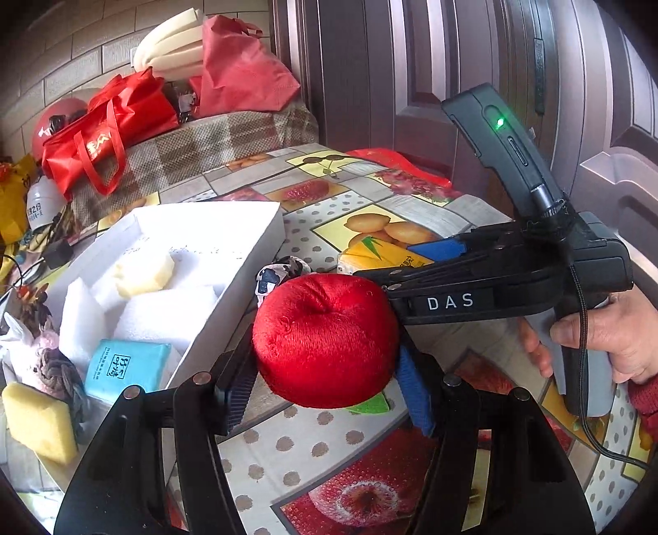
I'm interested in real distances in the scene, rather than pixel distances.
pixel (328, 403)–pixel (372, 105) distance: 85 cm.
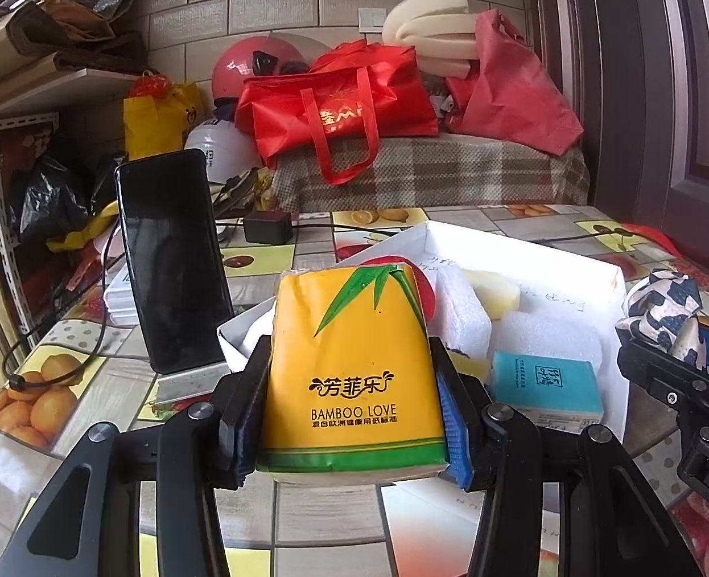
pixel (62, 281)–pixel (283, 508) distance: 100 cm.
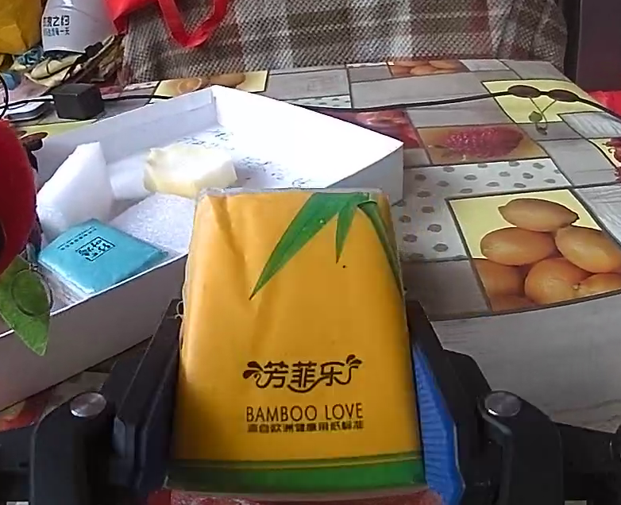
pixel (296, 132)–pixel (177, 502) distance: 30 cm.
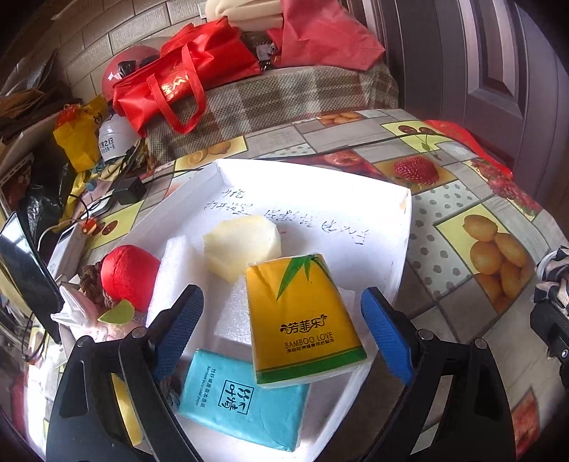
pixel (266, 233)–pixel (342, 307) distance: 10 cm.
